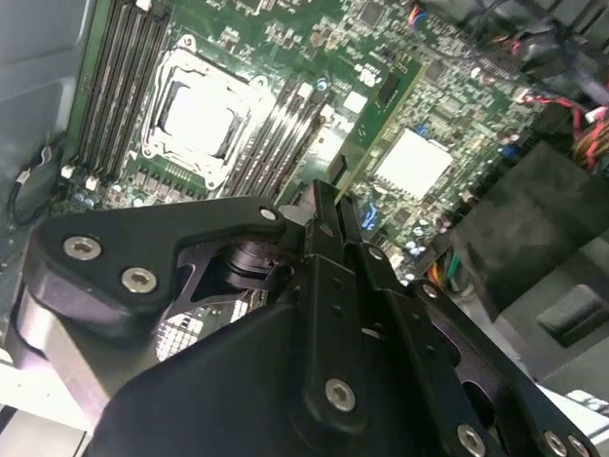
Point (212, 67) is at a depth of 26.8 cm.
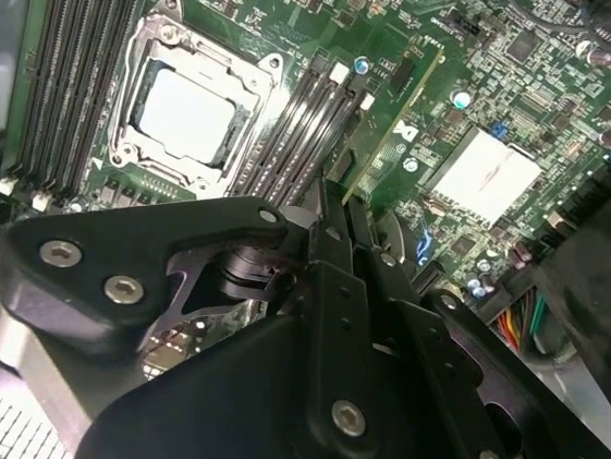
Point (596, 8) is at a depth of 19.8 cm.
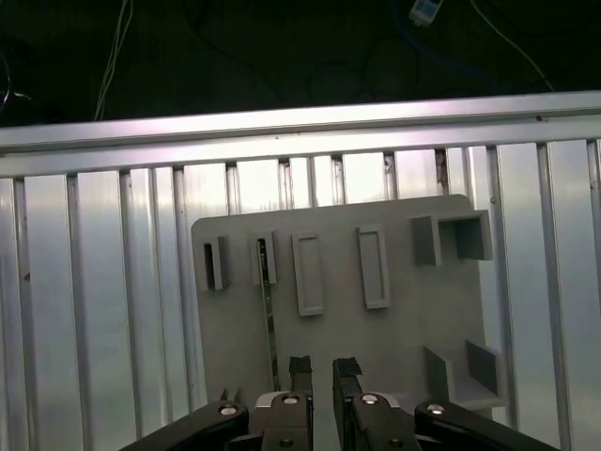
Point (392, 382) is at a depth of 27.0 cm.
